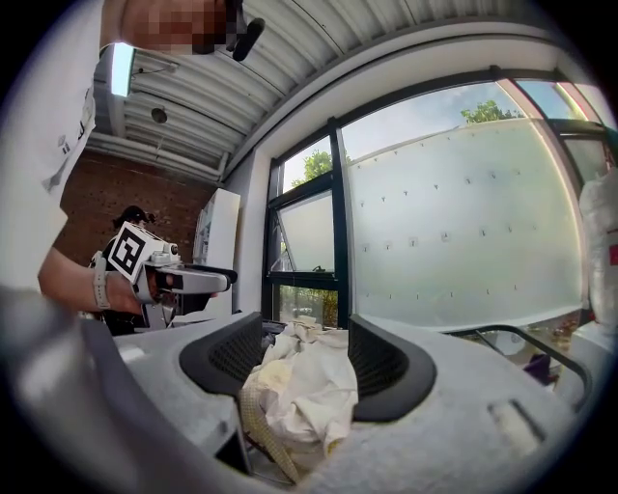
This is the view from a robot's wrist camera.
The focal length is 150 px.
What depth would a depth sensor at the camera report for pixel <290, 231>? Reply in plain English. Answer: From where the picture was taken, pixel <290, 231> is about 158 cm away.
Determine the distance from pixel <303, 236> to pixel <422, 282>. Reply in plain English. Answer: Straight-line distance, pixel <303, 236> to pixel <422, 282>: 107 cm.
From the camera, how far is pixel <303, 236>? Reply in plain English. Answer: Relative to the camera, pixel <303, 236> sits at a depth of 146 cm.
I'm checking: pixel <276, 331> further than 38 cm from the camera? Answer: Yep
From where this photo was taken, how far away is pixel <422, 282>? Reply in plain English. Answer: The z-distance from the camera to pixel <422, 282> is 67 cm.
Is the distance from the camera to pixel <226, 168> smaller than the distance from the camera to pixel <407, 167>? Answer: Nope
